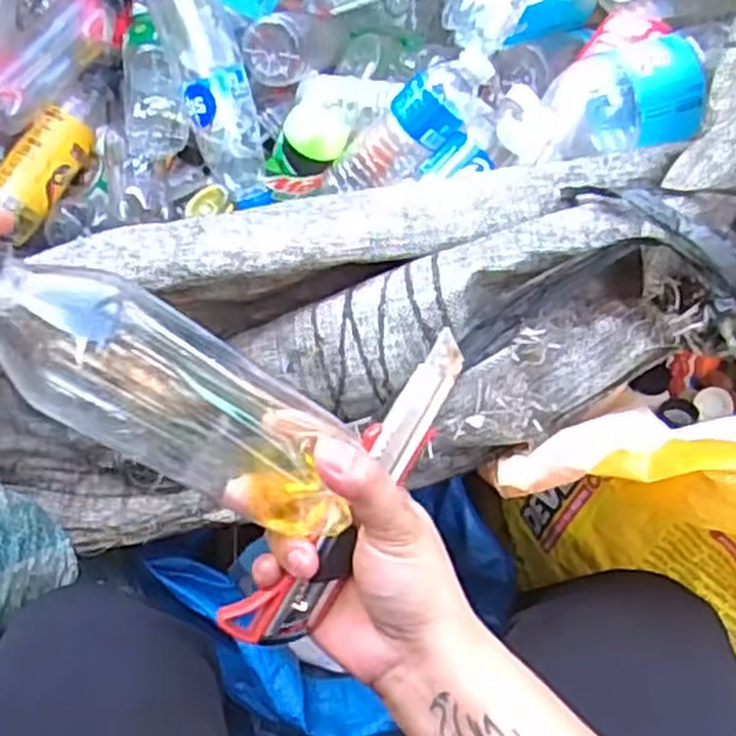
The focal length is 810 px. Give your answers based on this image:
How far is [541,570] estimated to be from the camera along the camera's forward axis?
0.733 metres

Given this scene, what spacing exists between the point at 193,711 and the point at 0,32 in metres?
0.596

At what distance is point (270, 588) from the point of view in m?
0.361

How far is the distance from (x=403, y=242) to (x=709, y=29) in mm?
294

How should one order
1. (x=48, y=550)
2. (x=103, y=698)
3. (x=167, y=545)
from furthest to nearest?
(x=167, y=545) → (x=48, y=550) → (x=103, y=698)

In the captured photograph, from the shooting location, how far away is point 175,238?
537 millimetres

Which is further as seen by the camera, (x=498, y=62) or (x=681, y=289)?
(x=498, y=62)

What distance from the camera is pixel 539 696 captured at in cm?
33.6

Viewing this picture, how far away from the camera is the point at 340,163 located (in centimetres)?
72.7

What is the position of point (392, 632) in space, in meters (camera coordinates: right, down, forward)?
(0.010, 0.111, 0.341)

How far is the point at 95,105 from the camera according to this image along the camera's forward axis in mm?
779

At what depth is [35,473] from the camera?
0.650 m

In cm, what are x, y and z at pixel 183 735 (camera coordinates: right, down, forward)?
(-11.3, 22.6, 49.4)

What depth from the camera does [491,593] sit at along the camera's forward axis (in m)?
0.762

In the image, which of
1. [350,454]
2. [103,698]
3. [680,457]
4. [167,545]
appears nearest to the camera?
[350,454]

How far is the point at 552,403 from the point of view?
0.509 meters

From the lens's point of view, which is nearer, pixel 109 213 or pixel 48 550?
pixel 48 550

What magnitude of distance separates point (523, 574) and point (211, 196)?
0.455 m

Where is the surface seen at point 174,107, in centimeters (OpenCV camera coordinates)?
(-17.4, -23.3, 72.5)

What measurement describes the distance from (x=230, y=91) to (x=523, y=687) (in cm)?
57.2

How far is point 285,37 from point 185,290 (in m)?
0.321

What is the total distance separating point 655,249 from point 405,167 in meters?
0.300
